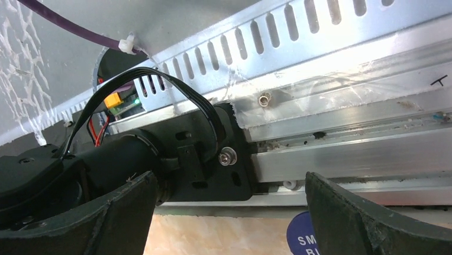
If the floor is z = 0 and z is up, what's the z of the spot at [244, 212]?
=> 0.0 centimetres
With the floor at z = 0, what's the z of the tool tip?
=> 3.4 centimetres
